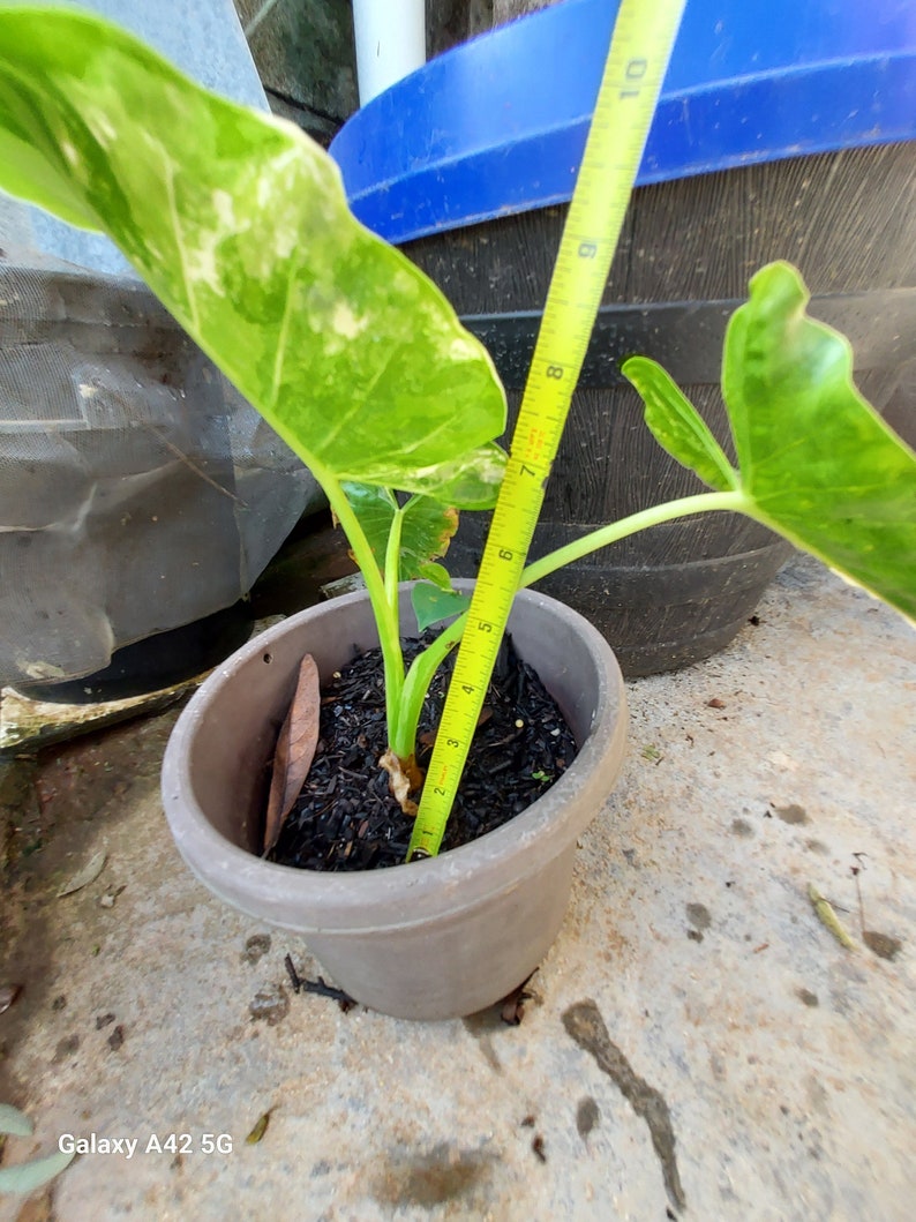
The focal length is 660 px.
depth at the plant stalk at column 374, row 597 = 28.3 cm
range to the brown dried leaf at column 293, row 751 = 35.0 cm
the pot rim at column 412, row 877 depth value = 23.5 cm
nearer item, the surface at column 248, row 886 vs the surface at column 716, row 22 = the surface at column 248, row 886
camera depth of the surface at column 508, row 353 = 42.7 cm
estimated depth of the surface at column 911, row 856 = 42.2 cm
